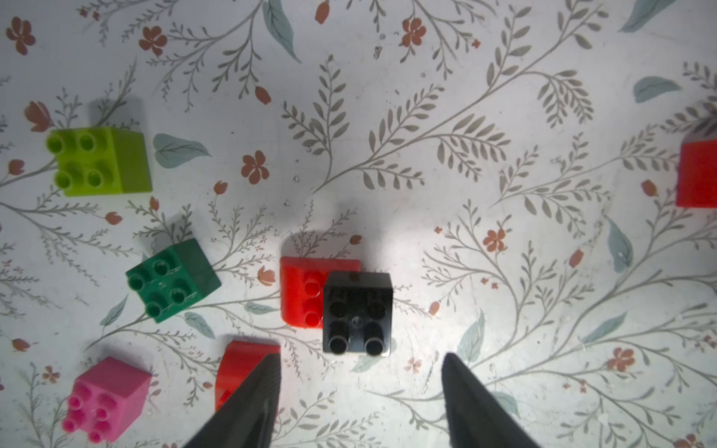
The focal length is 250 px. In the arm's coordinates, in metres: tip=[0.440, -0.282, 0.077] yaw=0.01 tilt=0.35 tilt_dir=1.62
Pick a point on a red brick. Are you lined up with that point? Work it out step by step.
Red brick: at (301, 290)
Going straight down, the gripper lands at: (358, 335)
Gap right in the image ~ -0.031 m
Gap up in the image ~ 0.012 m
Image right, in the arm's axes = (cos(yaw), sin(yaw)) = (cos(0.01), sin(0.01)) = (1.000, 0.010)
Image up, in the arm's axes = (-sin(yaw), cos(yaw)) = (-0.010, 1.000)
Move = gap right * image right + gap up * image up = -0.031 * (1.000, 0.010) + 0.012 * (-0.010, 1.000) = (-0.031, 0.012) m
New position = tip + move = (0.440, -0.282) + (-0.031, 0.012) = (0.409, -0.270) m
Distance to move = sqrt((-0.031)**2 + 0.012**2) = 0.033 m
Lined up (within 0.02 m)? 0.033 >= 0.02, so no
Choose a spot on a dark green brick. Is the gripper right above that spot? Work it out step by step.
Dark green brick: at (170, 279)
Going straight down, the gripper lands at: (358, 335)
Gap right in the image ~ -0.101 m
Gap up in the image ~ 0.017 m
Image right, in the arm's axes = (cos(yaw), sin(yaw)) = (cos(0.01), sin(0.01)) = (1.000, 0.010)
Image up, in the arm's axes = (-sin(yaw), cos(yaw)) = (-0.010, 1.000)
Move = gap right * image right + gap up * image up = -0.101 * (1.000, 0.010) + 0.017 * (-0.010, 1.000) = (-0.101, 0.016) m
New position = tip + move = (0.440, -0.282) + (-0.101, 0.016) = (0.339, -0.266) m
Distance to move = sqrt((-0.101)**2 + 0.016**2) = 0.102 m
Lined up (within 0.02 m)? 0.102 >= 0.02, so no
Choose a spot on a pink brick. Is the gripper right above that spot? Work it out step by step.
Pink brick: at (107, 398)
Going straight down, the gripper lands at: (358, 335)
Gap right in the image ~ -0.149 m
Gap up in the image ~ -0.053 m
Image right, in the arm's axes = (cos(yaw), sin(yaw)) = (cos(0.01), sin(0.01)) = (1.000, 0.010)
Image up, in the arm's axes = (-sin(yaw), cos(yaw)) = (-0.010, 1.000)
Move = gap right * image right + gap up * image up = -0.149 * (1.000, 0.010) + (-0.053) * (-0.010, 1.000) = (-0.148, -0.054) m
New position = tip + move = (0.440, -0.282) + (-0.148, -0.054) = (0.292, -0.336) m
Distance to move = sqrt((-0.148)**2 + (-0.054)**2) = 0.158 m
Lined up (within 0.02 m)? 0.158 >= 0.02, so no
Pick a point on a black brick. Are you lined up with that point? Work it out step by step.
Black brick: at (357, 310)
Going straight down, the gripper lands at: (358, 335)
Gap right in the image ~ 0.000 m
Gap up in the image ~ 0.011 m
Image right, in the arm's axes = (cos(yaw), sin(yaw)) = (cos(0.01), sin(0.01)) = (1.000, 0.010)
Image up, in the arm's axes = (-sin(yaw), cos(yaw)) = (-0.010, 1.000)
Move = gap right * image right + gap up * image up = 0.000 * (1.000, 0.010) + 0.011 * (-0.010, 1.000) = (0.000, 0.011) m
New position = tip + move = (0.440, -0.282) + (0.000, 0.011) = (0.440, -0.271) m
Distance to move = sqrt(0.000**2 + 0.011**2) = 0.011 m
Lined up (within 0.02 m)? 0.011 < 0.02, so yes
